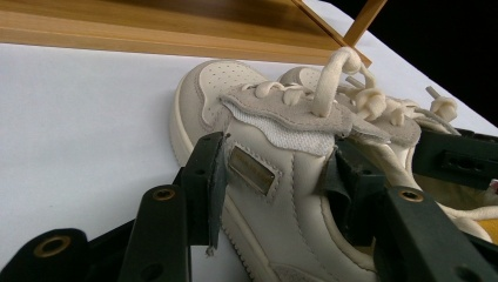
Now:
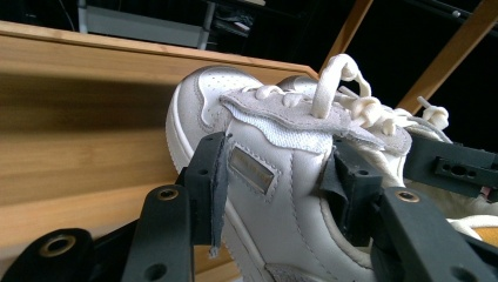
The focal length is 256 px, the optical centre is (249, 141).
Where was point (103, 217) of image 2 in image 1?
out of view
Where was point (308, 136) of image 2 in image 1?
moved
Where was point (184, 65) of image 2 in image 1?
out of view
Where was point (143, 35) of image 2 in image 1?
out of view
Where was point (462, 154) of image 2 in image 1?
moved
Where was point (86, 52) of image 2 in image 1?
out of view
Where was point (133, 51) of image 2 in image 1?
out of view
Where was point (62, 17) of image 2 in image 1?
out of view
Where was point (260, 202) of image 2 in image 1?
moved
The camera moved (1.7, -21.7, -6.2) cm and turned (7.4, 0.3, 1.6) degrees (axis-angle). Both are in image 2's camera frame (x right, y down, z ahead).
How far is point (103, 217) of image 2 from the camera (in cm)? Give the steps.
Same point in image 1: out of view, so can't triangulate
Estimated depth ≈ 12.9 cm
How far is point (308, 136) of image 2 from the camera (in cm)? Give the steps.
Same point in image 1: it moved, so can't triangulate
Estimated depth ≈ 9.2 cm
